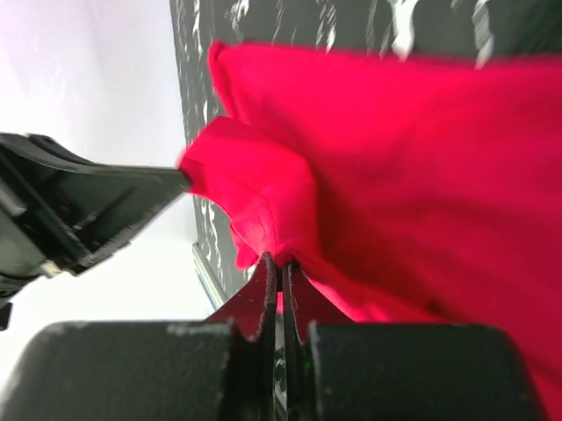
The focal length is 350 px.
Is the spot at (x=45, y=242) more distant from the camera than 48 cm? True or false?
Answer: False.
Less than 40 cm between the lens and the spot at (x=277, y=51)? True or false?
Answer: True.
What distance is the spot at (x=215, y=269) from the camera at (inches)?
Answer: 23.2 in.
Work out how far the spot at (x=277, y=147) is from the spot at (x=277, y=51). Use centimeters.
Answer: 6.5 cm.
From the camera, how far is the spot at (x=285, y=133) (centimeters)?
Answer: 23.0 cm.
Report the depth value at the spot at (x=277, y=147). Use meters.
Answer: 0.219 m.
